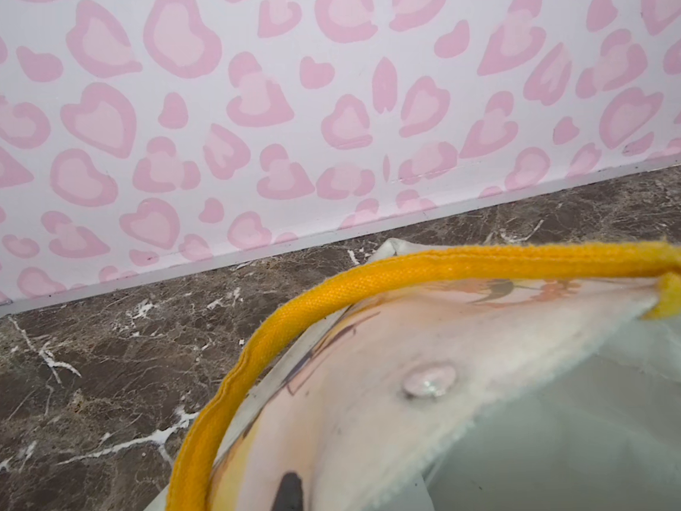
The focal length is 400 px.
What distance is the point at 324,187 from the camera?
0.513 metres

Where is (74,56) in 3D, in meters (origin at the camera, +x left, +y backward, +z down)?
(0.254, -0.364, -0.178)

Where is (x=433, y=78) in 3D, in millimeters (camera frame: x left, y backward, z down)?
(-100, -453, -182)

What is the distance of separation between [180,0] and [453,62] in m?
0.281

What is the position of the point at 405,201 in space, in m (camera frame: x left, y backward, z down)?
(-0.085, -0.553, -0.068)

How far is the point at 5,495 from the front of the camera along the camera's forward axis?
33.8 centimetres

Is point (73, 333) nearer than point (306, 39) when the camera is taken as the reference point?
No

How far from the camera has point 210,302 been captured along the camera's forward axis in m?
0.470

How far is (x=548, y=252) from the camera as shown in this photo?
0.115 metres

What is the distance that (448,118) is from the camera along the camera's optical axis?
48.7 cm

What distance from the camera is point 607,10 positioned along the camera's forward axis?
0.445 meters

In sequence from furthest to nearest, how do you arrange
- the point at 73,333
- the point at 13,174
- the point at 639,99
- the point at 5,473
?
the point at 639,99, the point at 73,333, the point at 13,174, the point at 5,473

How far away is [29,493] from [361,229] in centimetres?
43.4

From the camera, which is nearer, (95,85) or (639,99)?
(95,85)

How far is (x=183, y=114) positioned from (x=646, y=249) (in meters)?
0.423

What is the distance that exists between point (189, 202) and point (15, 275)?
0.872 feet

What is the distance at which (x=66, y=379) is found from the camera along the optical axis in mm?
417

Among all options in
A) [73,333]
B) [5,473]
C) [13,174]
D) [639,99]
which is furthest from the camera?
[639,99]

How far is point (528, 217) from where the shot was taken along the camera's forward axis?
0.509 metres

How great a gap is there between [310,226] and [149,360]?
10.02 inches

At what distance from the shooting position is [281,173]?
48.8 centimetres

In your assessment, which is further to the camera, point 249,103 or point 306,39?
point 249,103

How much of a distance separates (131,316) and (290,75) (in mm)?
322
